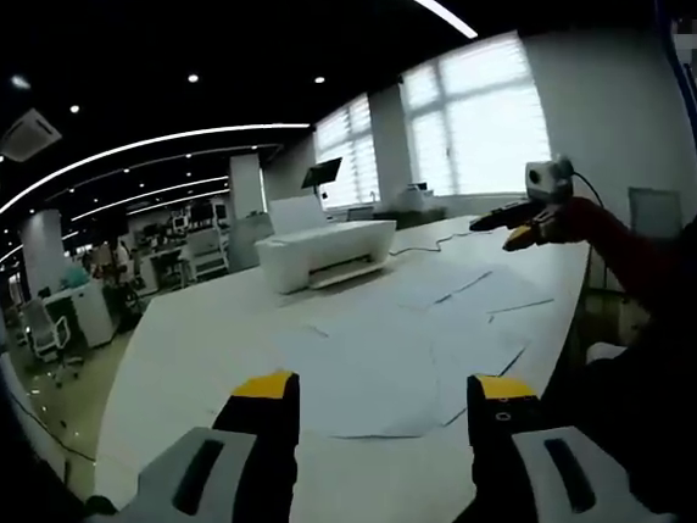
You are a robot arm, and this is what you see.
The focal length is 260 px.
Question: How far away does the scattered papers at (x=399, y=350) sit from the point where this was shot? Reply in plain English.
Answer: Judging by eye, the scattered papers at (x=399, y=350) are 0.365 metres from the camera.

Question: Tell me if pixel (x=413, y=251) is farther away than the white table at (x=190, y=344). (Y/N)
Answer: Y

Question: What's the distance to the white printer at (x=324, y=254) from the camera position? Reply in plain English.
Answer: In camera coordinates, the white printer at (x=324, y=254) has a depth of 0.762 metres.

